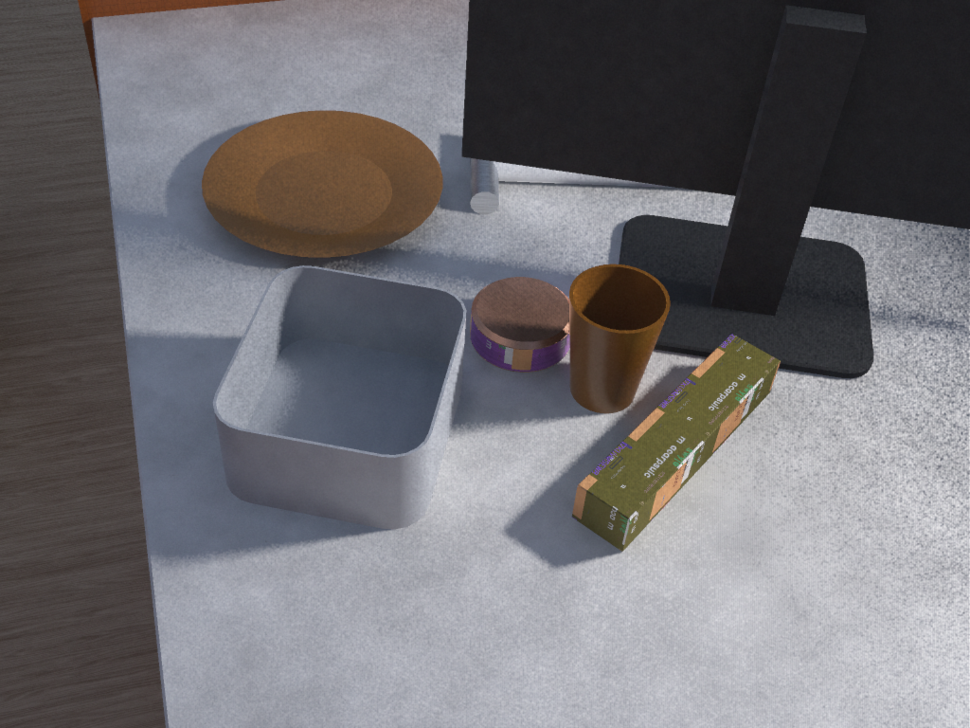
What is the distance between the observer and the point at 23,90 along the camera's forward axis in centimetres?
275.8

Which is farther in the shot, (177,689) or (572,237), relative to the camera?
(572,237)

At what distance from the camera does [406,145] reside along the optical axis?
1129 millimetres

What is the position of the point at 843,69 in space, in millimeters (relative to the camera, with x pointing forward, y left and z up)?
(825, -254, 208)

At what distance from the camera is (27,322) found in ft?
7.317

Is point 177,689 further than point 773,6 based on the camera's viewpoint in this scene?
No

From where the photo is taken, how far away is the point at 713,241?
1.062 m

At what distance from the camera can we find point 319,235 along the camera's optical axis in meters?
1.046

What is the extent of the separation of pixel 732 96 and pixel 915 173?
0.159 meters

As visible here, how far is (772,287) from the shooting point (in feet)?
3.201

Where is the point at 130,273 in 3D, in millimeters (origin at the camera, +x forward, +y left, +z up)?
(1005, 306, 78)

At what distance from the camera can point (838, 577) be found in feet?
2.712

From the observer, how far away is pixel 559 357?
37.38 inches

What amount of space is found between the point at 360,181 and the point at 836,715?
63.4 cm

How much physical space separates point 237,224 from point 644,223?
369 millimetres

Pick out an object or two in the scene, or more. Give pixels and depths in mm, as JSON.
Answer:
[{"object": "can", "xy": [520, 324], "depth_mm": 937}, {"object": "box", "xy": [673, 442], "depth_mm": 854}]

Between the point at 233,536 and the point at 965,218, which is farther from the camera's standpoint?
the point at 965,218

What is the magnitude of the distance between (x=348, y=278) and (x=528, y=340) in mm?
150
